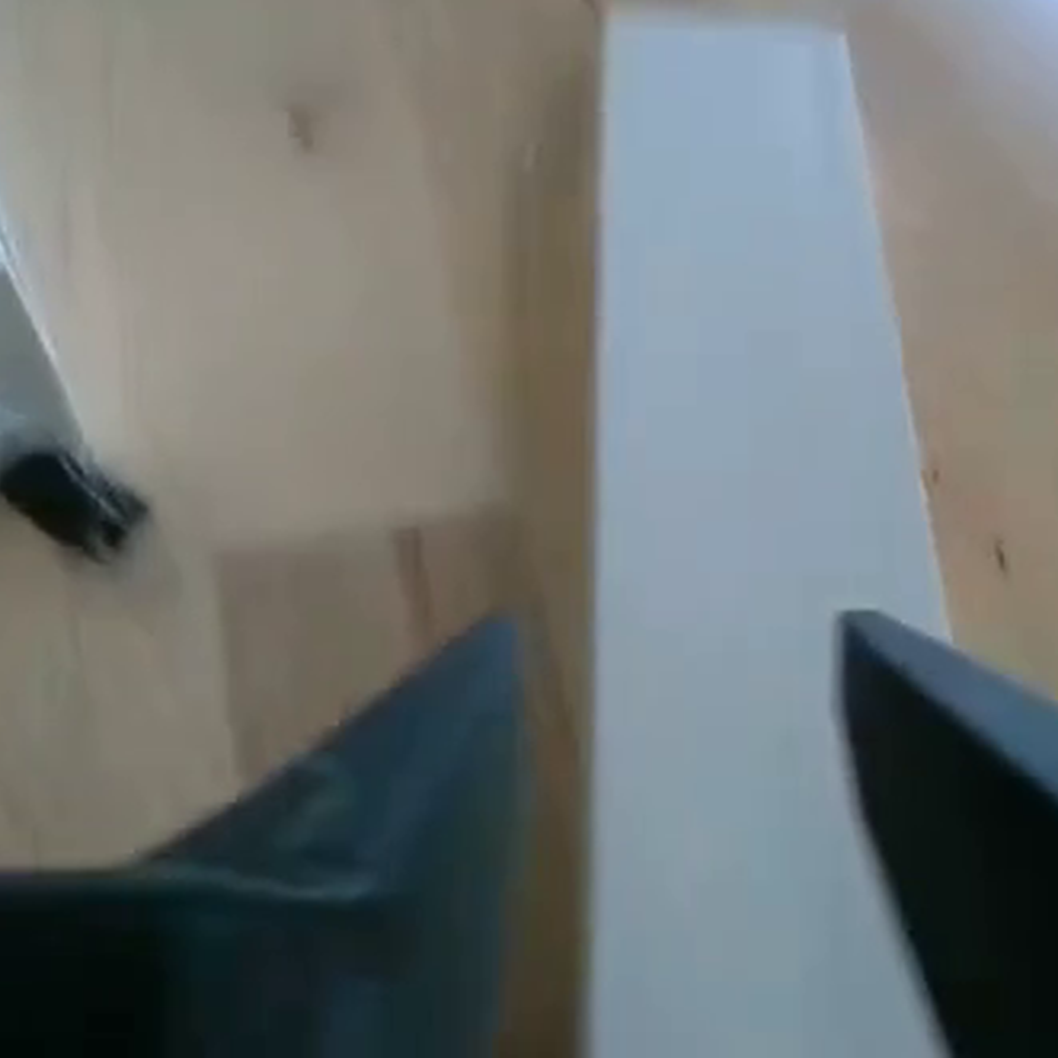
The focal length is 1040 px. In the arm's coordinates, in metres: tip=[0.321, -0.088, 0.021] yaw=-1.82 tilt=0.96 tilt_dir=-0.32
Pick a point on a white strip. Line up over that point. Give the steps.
White strip: at (739, 455)
Where the gripper would land: (649, 770)
Gap right in the image ≈ 0.016 m
Gap up in the image ≈ 0.051 m
Image right, in the arm's axes = (cos(yaw), sin(yaw)) = (cos(-1.82), sin(-1.82)) = (-0.247, -0.969)
Image up, in the arm's axes = (-sin(yaw), cos(yaw)) = (0.969, -0.247)
Move = gap right × image right + gap up × image up = 0.016 × (-0.247, -0.969) + 0.051 × (0.969, -0.247) = (0.045, -0.028) m
Target = tip + move = (0.321, -0.088) + (0.045, -0.028) = (0.366, -0.116) m
Distance to move = √(0.045² + (-0.028)²) = 0.053 m
Lined up before the move (within 0.02 m)? 0.053 ≥ 0.02, so no
